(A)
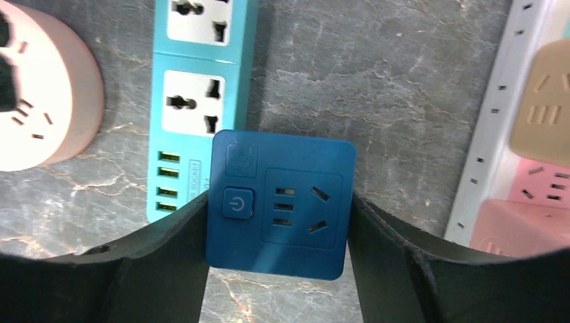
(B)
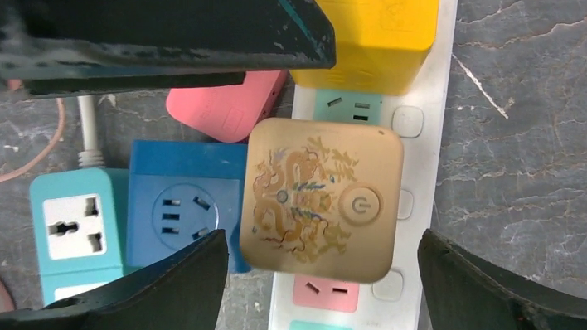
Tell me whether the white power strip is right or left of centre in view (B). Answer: right
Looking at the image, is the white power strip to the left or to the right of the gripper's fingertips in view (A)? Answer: right
